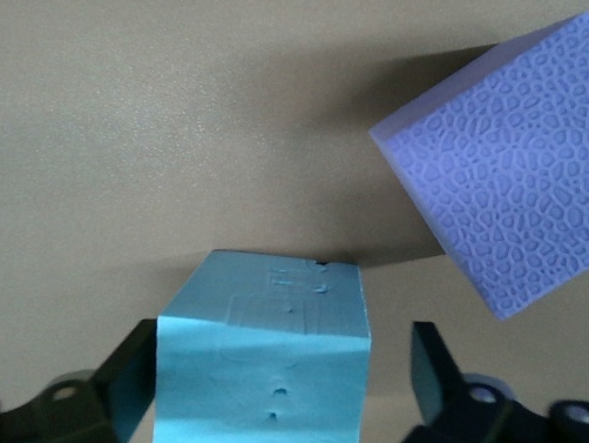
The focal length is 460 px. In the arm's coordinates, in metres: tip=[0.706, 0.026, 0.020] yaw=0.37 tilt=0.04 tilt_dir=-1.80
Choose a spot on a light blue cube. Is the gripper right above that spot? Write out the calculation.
Light blue cube: pixel (265, 362)
Going straight down, the gripper lands at: (287, 349)
Offset right in the picture ≈ -0.003 m
Offset up in the picture ≈ 0.014 m, after correcting for the viewing angle (in raw pixels, the point is below the landing spot)
Picture right, in the arm's axes = (cos(yaw), sin(yaw)) = (cos(0.37), sin(0.37)) = (0.932, 0.362)
Picture up, in the arm's axes = (-sin(yaw), cos(yaw)) = (-0.362, 0.932)
Move = offset right × picture right + offset up × picture up = -0.003 × (0.932, 0.362) + 0.014 × (-0.362, 0.932) = (-0.008, 0.012) m
Goal = tip + move = (0.706, 0.026) + (-0.008, 0.012) = (0.698, 0.038) m
Distance to move = √((-0.008)² + 0.012²) = 0.014 m
Lined up (within 0.02 m)? 0.014 < 0.02, so yes
